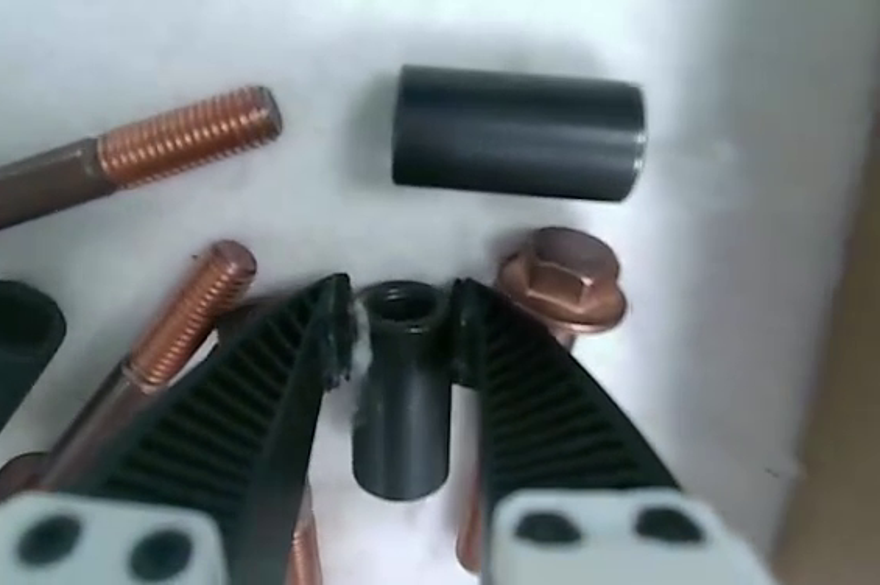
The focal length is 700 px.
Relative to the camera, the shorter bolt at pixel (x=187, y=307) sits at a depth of 12.7cm.
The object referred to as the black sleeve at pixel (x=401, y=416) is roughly 4.2cm long.
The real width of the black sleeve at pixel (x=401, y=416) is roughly 1.7cm.
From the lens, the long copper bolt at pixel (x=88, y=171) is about 11.4cm away.
